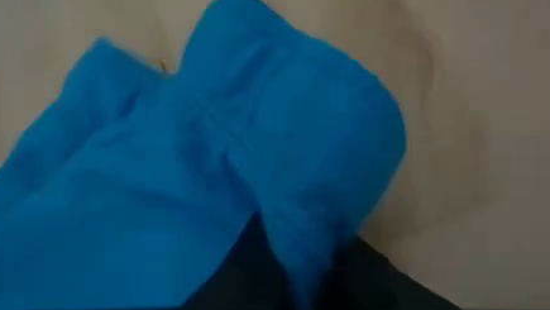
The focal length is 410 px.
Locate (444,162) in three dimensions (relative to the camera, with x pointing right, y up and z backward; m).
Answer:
(0.056, -0.003, -0.136)

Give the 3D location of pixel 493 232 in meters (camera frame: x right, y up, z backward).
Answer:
(0.068, -0.024, -0.126)

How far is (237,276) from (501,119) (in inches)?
4.34

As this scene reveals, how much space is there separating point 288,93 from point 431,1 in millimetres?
67

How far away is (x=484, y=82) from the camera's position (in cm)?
14.0

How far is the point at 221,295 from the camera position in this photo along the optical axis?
62 millimetres

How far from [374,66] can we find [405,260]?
0.069 metres

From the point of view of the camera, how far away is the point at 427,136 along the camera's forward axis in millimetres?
139

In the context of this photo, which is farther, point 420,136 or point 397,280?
point 420,136

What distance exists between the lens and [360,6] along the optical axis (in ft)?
0.520

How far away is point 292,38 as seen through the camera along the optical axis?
15.1 centimetres

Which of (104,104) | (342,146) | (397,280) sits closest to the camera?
(397,280)

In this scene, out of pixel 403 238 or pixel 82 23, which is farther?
pixel 82 23

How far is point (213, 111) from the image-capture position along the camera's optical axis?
0.145 m

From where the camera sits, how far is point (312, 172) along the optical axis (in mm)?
119

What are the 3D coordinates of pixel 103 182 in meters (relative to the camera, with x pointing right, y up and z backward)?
(-0.062, -0.010, -0.147)

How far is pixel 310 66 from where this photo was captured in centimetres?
14.0

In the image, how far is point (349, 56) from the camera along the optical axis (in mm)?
153

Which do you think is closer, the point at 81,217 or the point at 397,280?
the point at 397,280

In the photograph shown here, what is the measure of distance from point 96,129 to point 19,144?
33 mm

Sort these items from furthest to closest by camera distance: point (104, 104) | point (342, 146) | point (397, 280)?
point (104, 104) > point (342, 146) > point (397, 280)

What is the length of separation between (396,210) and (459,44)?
0.064 metres

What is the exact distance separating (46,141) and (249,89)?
0.281ft
